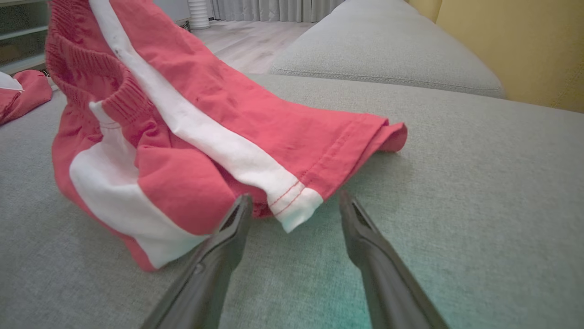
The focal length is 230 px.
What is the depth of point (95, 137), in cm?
14.1
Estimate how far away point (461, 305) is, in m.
0.11
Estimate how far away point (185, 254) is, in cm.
13.1
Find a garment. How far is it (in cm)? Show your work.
Location: (255, 105)
Opposite edges: (135, 261), (230, 66)
Size in pixels = √((230 - 135)² + (261 - 66)²) = 217 px
Real size ≈ 16.1 cm
Distance from the camera = focal length × real size / size in pixels = 230 × 16.1 / 217 = 17.1 cm
